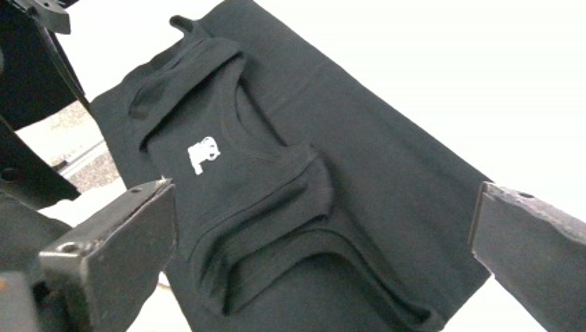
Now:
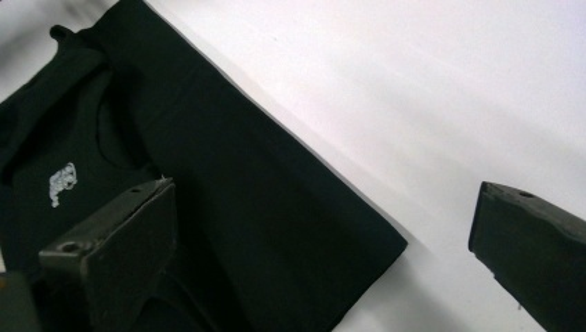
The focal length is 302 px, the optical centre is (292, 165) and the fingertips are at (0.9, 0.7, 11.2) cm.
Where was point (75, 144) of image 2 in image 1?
[212, 121]
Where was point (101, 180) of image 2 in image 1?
[251, 154]
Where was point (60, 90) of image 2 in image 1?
[202, 72]
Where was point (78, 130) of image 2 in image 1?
[214, 109]
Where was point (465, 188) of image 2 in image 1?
out of view
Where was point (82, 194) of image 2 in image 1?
[228, 164]
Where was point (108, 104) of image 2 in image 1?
[242, 88]
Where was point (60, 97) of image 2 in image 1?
[202, 78]
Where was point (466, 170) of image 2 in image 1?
out of view
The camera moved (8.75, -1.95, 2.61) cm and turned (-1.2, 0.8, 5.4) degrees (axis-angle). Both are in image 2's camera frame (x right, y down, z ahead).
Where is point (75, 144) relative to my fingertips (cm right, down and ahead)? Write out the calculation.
In image 1: (212, 121)
Lens distortion: small
Without the rotation = (212, 121) rotated by (1.2, -0.8, -5.4) degrees = (203, 122)
Shift in x = 203 - 75 = 128 px
Pixels from centre = 203 - 292 = -89 px
Depth = (focal length · move right - pixels from centre · move ahead) / shift = (302 · 8.75 - (-89) · 2.61) / 128 = (2642.5 - (-232.29)) / 128 = 2874.79 / 128 = 22.5 cm
Right of the camera ≈ -16.4 cm
Down from the camera ≈ -1.6 cm
Offset = (right, down, depth) - fingertips = (-16.4, -1.6, 22.5) - (0.9, 0.7, 11.2) = (-17.3, -2.3, 11.3) cm
Between the fingers? no
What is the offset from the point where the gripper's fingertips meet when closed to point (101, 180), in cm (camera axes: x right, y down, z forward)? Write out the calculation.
In image 1: (251, 154)
Lens distortion: small
Without the rotation = (251, 154) rotated by (1.2, -0.8, -5.4) degrees = (246, 152)
Shift in x = 246 - 101 = 145 px
Pixels from centre = 246 - 292 = -46 px
Depth = (focal length · move right - pixels from centre · move ahead) / shift = (302 · 8.75 - (-46) · 2.61) / 145 = (2642.5 - (-120.06)) / 145 = 2762.56 / 145 = 19.1 cm
Right of the camera ≈ -12.3 cm
Down from the camera ≈ 0.9 cm
Offset = (right, down, depth) - fingertips = (-12.3, 0.9, 19.1) - (0.9, 0.7, 11.2) = (-13.2, 0.2, 7.9) cm
Between the fingers? no
